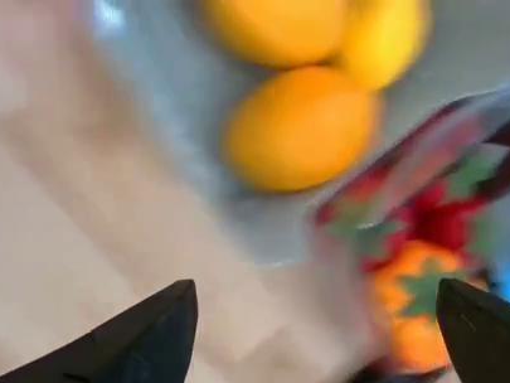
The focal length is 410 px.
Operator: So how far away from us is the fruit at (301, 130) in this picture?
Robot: That's 20.4 centimetres.
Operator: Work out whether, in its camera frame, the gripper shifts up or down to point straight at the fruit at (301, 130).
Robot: Go up to aim at the fruit at (301, 130).
